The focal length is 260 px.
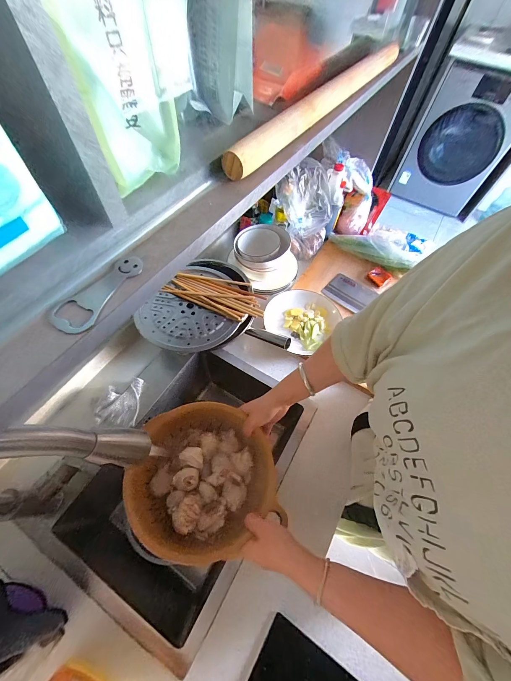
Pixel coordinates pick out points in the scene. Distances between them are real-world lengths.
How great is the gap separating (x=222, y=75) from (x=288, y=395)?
44.0cm

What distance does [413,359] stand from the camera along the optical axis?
26.9 centimetres

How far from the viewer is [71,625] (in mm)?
429

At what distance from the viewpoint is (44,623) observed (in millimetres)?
381

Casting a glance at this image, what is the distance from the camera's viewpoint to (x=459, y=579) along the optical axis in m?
0.207

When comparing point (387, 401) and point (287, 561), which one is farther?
point (287, 561)

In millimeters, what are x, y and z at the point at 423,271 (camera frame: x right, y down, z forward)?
(174, -71, 273)

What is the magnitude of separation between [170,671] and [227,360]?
545mm

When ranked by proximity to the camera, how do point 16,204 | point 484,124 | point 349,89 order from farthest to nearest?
point 484,124
point 349,89
point 16,204

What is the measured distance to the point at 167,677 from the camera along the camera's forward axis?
413 mm

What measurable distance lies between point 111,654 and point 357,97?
0.976 metres

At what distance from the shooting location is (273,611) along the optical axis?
0.448 meters

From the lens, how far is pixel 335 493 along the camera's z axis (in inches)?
21.88

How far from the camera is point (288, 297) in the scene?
2.381ft

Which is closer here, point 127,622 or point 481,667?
point 481,667

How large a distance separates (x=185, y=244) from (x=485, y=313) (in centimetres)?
25.1

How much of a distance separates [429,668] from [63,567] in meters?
0.568

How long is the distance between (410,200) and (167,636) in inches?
113.30

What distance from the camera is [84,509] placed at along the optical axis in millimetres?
584

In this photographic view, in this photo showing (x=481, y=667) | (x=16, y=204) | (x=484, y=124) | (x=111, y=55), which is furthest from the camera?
(x=484, y=124)

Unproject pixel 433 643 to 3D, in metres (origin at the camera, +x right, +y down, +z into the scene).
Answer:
(0.177, 0.302, 0.262)

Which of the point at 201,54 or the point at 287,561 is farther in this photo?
the point at 287,561

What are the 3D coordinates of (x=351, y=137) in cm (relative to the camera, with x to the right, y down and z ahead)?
(27.3, -57.7, 74.9)
